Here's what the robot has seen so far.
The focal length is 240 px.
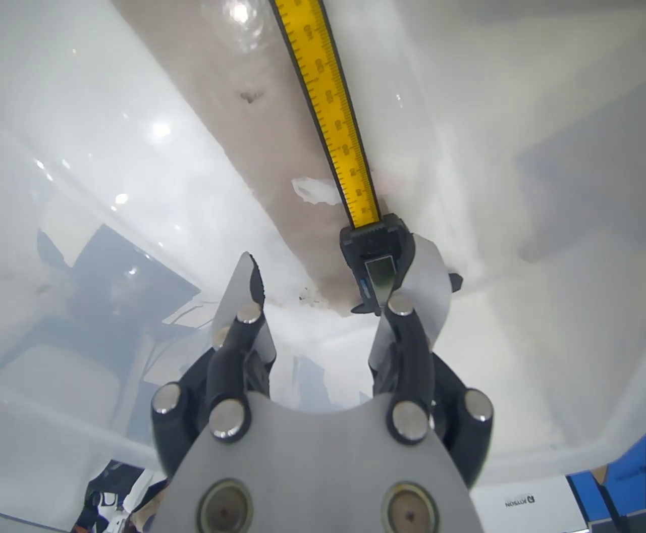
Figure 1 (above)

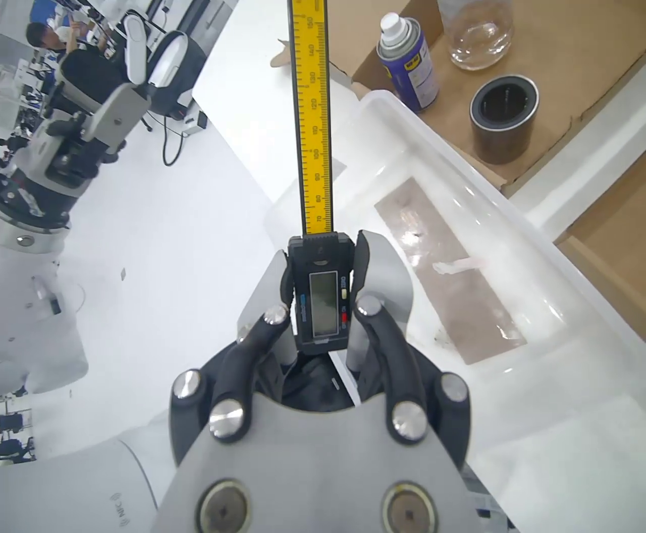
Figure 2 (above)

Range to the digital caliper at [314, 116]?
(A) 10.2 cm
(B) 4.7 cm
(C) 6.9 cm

(A) 10.2 cm

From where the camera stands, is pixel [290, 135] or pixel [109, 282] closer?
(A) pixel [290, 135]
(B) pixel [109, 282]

(A) pixel [290, 135]

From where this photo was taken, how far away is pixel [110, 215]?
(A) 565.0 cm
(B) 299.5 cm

(B) 299.5 cm

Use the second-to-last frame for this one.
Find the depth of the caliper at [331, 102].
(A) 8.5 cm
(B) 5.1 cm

(A) 8.5 cm

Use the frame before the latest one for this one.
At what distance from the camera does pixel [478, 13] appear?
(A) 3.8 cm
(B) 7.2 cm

(B) 7.2 cm

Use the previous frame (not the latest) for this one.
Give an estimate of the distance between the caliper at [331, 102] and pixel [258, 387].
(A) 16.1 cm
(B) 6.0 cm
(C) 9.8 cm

(C) 9.8 cm

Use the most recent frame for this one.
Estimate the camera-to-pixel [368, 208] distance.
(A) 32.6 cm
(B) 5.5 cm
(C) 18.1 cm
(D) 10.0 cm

(A) 32.6 cm

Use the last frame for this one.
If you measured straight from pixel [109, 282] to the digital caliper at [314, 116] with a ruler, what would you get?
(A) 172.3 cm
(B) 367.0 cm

(B) 367.0 cm

